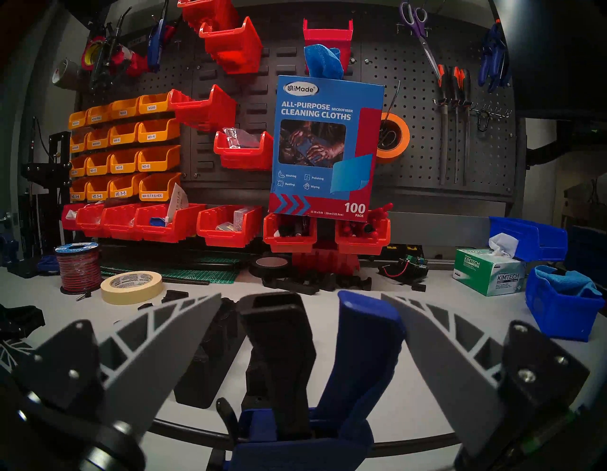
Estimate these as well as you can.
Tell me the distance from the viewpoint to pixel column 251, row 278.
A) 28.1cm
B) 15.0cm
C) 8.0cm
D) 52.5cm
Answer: D
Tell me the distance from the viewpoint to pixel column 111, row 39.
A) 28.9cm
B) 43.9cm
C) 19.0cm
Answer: B
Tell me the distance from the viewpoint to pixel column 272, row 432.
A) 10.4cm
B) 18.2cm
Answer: A
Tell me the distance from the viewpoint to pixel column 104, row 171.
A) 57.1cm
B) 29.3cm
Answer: A
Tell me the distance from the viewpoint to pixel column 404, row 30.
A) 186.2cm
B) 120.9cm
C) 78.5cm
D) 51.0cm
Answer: D
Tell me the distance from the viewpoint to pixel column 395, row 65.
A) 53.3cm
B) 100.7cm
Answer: A
